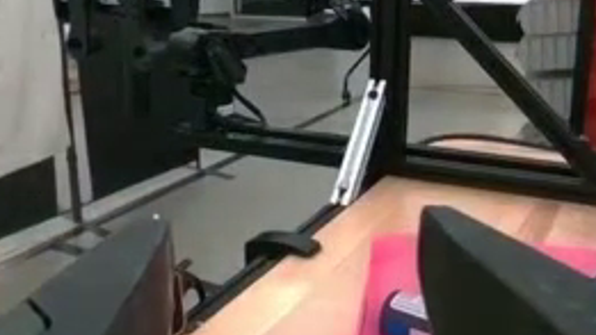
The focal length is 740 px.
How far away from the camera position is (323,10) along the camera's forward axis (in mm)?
884

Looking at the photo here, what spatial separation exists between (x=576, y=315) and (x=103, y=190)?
3047 mm

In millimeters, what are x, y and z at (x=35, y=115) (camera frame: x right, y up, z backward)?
(-919, 183, -2506)

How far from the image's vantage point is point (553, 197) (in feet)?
2.509

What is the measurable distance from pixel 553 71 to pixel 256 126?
6.201 feet

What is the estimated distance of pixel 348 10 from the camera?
0.881 metres

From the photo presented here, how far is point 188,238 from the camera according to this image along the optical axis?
272.0cm

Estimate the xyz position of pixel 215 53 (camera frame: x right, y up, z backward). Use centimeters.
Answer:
(-10.0, 13.8, -87.8)

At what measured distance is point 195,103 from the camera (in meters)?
0.907

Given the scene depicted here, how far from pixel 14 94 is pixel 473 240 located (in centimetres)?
252.5

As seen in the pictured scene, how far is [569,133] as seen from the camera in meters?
0.749

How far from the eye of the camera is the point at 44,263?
8.825ft

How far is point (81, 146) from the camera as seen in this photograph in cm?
282.5

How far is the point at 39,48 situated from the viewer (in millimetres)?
2480

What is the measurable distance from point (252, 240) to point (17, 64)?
79.32 inches

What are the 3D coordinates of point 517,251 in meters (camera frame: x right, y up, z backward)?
(0.026, -0.010, -0.092)
